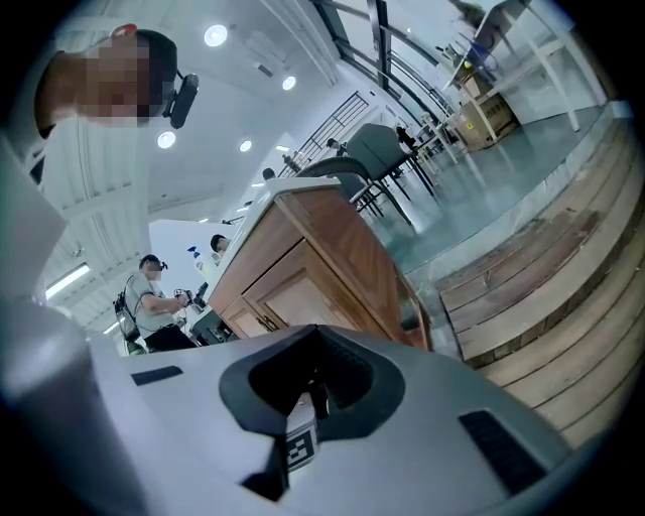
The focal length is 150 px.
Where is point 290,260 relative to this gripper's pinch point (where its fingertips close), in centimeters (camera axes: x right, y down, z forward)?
(-4.3, -4.0, 15.3)

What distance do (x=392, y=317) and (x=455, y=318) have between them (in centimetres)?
28.0

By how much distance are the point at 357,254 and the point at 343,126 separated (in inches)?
251.78

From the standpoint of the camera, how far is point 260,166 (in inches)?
236.21

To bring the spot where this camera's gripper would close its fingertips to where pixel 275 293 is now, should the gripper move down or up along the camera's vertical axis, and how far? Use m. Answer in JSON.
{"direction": "down", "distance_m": 0.037}

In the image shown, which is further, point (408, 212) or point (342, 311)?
point (408, 212)

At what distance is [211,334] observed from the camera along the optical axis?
980mm

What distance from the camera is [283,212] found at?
0.741 feet

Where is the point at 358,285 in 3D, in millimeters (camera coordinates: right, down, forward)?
(65, 55, 248)

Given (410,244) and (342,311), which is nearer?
(342,311)

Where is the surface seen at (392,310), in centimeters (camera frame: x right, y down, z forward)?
(16.1, 12.7, 30.5)

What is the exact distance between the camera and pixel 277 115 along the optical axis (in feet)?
14.353

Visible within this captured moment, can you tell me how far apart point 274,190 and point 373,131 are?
1.276m

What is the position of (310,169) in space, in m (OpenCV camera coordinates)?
(-0.044, -0.429, 0.724)

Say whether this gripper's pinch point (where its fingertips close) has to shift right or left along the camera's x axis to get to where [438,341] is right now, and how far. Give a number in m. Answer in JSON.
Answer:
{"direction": "right", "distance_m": 0.511}

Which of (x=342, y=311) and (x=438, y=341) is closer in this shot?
(x=342, y=311)

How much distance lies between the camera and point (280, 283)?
29.8 centimetres

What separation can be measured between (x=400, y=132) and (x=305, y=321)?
18.375 feet

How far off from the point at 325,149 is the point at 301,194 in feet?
20.601

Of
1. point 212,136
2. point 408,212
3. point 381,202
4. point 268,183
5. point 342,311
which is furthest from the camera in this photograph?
point 212,136

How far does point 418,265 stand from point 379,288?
14.81 inches

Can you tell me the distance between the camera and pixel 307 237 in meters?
0.232

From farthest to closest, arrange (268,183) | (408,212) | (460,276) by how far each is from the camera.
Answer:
(408,212) → (460,276) → (268,183)

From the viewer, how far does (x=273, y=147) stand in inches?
222.35

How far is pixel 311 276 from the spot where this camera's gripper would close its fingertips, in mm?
154

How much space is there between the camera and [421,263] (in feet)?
1.829

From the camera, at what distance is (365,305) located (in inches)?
9.72
